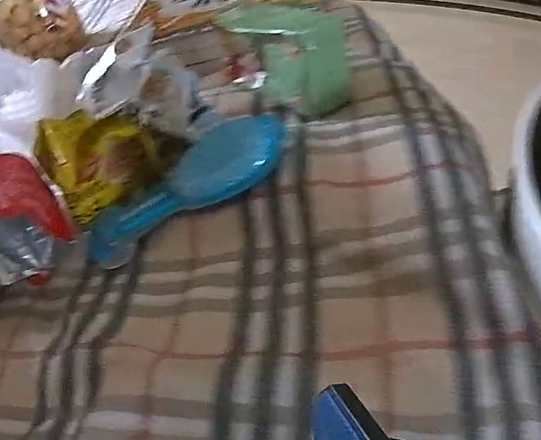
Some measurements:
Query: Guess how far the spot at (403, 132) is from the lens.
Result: Roughly 0.213 m
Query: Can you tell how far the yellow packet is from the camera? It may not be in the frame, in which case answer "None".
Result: Roughly 0.212 m
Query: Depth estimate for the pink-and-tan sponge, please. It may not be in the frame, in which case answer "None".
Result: None
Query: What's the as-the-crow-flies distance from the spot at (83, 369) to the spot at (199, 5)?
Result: Roughly 0.307 m
